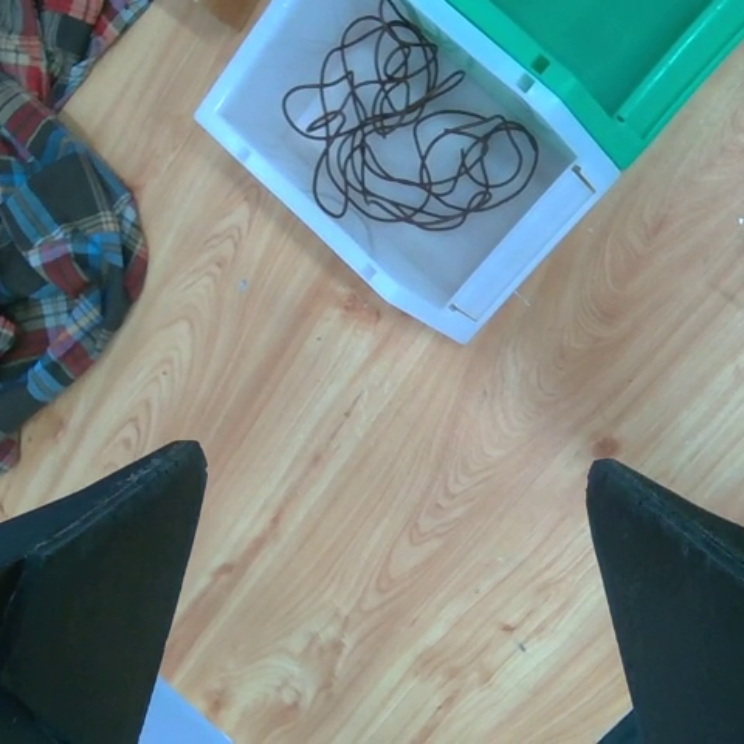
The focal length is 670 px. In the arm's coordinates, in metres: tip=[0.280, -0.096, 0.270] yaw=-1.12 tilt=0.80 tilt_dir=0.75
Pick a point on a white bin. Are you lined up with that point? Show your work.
White bin: pixel (459, 295)
Where the gripper would land if it went straight down: (527, 361)
Error right in the image ≈ -0.032 m
Error up in the image ≈ 0.038 m
Image right, in the arm's axes = (cos(yaw), sin(yaw)) = (cos(-1.12), sin(-1.12)) = (0.436, -0.900)
Image up, in the arm's axes = (-sin(yaw), cos(yaw)) = (0.900, 0.436)
Move = error right · image right + error up · image up = -0.032 · (0.436, -0.900) + 0.038 · (0.900, 0.436) = (0.020, 0.045) m
New position = tip + move = (0.280, -0.096) + (0.020, 0.045) = (0.300, -0.051) m
Length of the move = √(0.020² + 0.045²) = 0.049 m
Lined up (within 0.02 m)? 0.049 ≥ 0.02, so no
